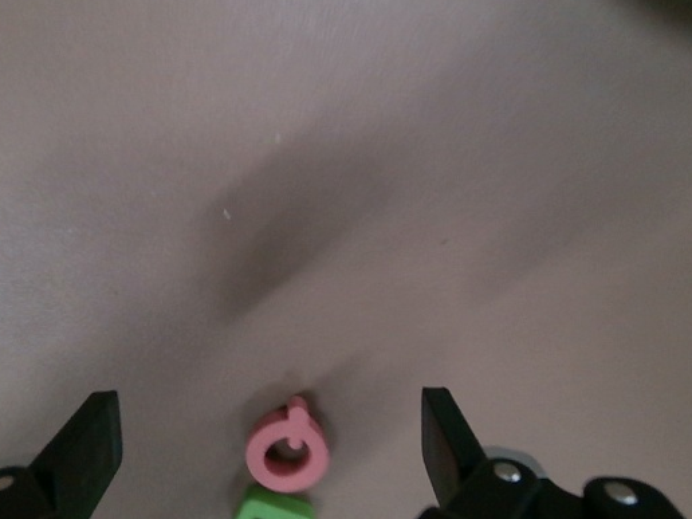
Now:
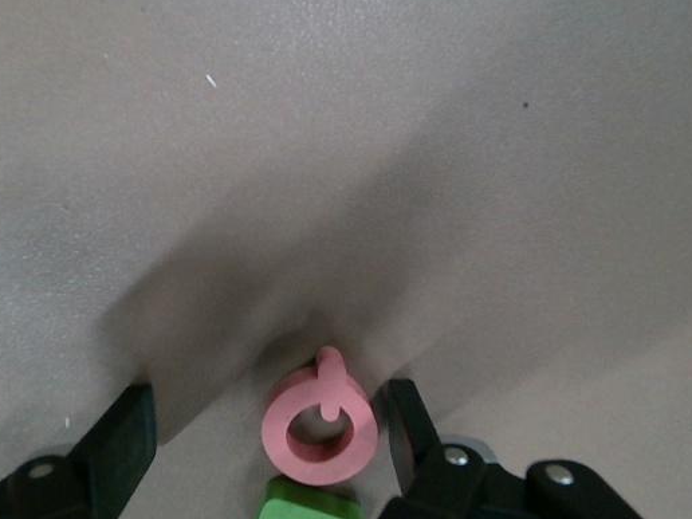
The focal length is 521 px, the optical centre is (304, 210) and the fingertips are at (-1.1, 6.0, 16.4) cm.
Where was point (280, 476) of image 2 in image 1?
[257, 484]
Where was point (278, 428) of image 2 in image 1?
[258, 451]
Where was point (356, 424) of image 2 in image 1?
[313, 452]
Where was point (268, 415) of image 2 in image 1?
[252, 442]
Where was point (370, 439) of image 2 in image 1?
[323, 462]
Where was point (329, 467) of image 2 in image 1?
[292, 480]
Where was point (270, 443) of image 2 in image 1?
[251, 461]
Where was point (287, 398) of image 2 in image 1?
[266, 431]
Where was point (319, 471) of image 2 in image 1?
[285, 482]
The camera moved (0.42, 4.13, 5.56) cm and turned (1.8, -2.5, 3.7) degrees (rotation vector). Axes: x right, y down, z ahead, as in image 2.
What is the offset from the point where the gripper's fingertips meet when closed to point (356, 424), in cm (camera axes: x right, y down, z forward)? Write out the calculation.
Same point in image 1: (313, 452)
Lens distortion: small
With the camera's turn undone = (313, 452) rotated by (-1.8, 2.5, -3.7) degrees = (352, 471)
Disparity in y = 471 - 424 = 47 px
Pixels from centre = 471 - 210 = 261 px
Depth = (focal length * move down - pixels from centre * move ahead) / disparity = (521 * 4.13 - 261 * 5.56) / 47 = (2151.73 - 1451.16) / 47 = 700.57 / 47 = 14.9 cm
Right of the camera = (x - centre x) * depth / focal length = (356 - 304) * 14.9 / 521 = 1.5 cm
Down from the camera = (y - centre y) * depth / focal length = (424 - 210) * 14.9 / 521 = 6.1 cm
From the fingertips = (right, down, depth) - fingertips = (1.5, 6.1, 14.9) - (-1.1, 6.0, 16.4) = (2.6, 0.1, -1.5) cm
Would the fingertips close on that exact spot? maybe
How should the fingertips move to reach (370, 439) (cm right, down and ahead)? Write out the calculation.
Same point in image 1: (323, 462)
Lens distortion: small
With the camera's turn undone = (323, 462) rotated by (-1.8, 2.5, -3.7) degrees = (363, 481)
Disparity in y = 481 - 439 = 42 px
Pixels from centre = 481 - 210 = 271 px
Depth = (focal length * move down - pixels from centre * move ahead) / disparity = (521 * 4.13 - 271 * 5.56) / 42 = (2151.73 - 1506.76) / 42 = 644.97 / 42 = 15.4 cm
Right of the camera = (x - centre x) * depth / focal length = (370 - 304) * 15.4 / 521 = 2.0 cm
Down from the camera = (y - centre y) * depth / focal length = (439 - 210) * 15.4 / 521 = 6.8 cm
From the fingertips = (right, down, depth) - fingertips = (2.0, 6.8, 15.4) - (-1.1, 6.0, 16.4) = (3.1, 0.8, -1.0) cm
Would the fingertips close on that exact spot? maybe
